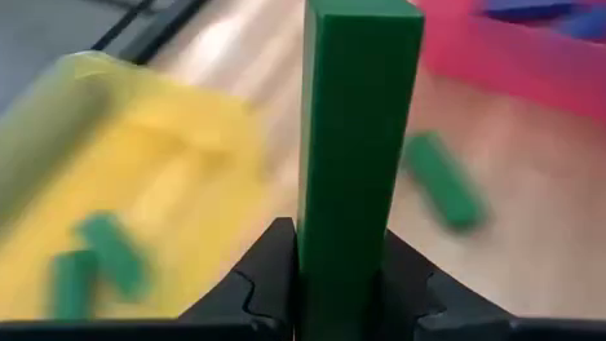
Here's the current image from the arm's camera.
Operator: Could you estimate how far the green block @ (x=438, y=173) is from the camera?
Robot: Roughly 0.279 m
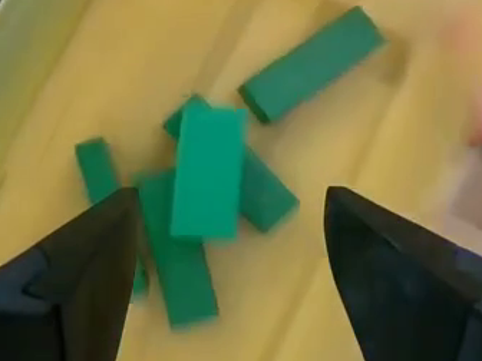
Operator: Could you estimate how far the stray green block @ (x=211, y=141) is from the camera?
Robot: Roughly 0.210 m
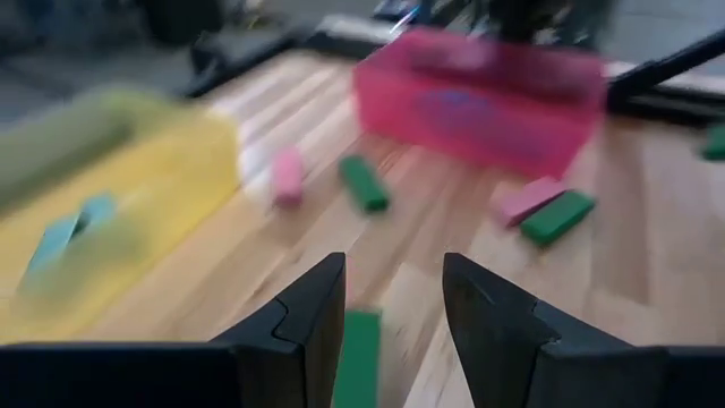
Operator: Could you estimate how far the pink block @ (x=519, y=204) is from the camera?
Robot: Roughly 0.328 m
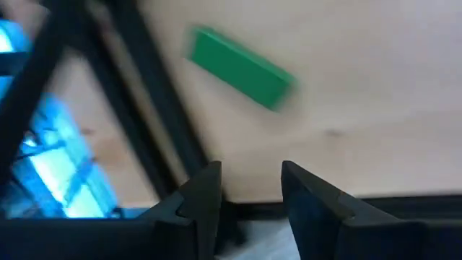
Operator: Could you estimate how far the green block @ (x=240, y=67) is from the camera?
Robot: Roughly 0.167 m
